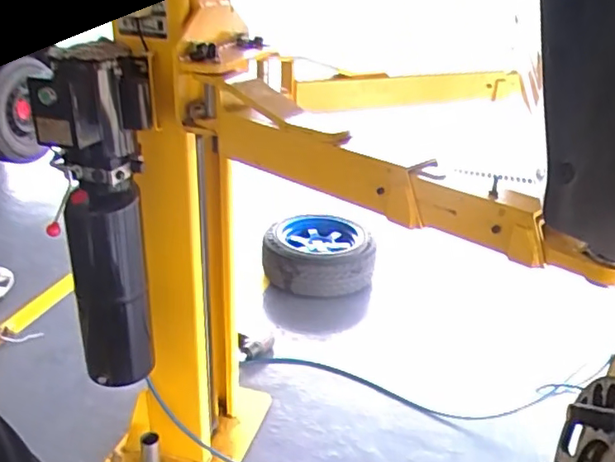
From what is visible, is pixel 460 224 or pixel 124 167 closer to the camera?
pixel 460 224

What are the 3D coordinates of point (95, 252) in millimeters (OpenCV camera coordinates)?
(-482, 48, 1314)

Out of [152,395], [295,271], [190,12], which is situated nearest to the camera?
[190,12]

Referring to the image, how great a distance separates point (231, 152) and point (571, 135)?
2.912 feet

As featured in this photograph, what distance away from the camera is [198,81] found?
128.7cm

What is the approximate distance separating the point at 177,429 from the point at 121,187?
32.90 inches

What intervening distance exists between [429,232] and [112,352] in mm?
1356

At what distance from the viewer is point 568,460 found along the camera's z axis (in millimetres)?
373

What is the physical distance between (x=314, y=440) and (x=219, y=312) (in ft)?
1.775

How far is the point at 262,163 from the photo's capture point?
124.6 centimetres

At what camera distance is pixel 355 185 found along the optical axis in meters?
1.056

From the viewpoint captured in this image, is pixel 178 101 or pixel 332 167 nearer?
pixel 332 167

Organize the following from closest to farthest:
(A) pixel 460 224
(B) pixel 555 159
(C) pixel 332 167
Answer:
(B) pixel 555 159 → (A) pixel 460 224 → (C) pixel 332 167

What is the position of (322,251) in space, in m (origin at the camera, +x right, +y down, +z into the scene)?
(0.070, 0.093, 2.649)

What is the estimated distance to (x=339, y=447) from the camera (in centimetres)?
187.7

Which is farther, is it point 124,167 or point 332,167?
point 124,167

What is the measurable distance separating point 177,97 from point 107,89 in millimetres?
167

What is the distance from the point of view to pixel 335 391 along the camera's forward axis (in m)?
2.114

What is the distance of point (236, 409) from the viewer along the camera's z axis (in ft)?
6.596

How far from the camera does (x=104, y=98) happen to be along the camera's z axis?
125.6 centimetres

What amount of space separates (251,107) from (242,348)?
4.078 feet

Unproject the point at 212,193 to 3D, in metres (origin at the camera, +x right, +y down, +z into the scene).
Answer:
(-0.245, -0.097, 1.496)

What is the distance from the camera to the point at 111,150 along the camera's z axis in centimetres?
129.3
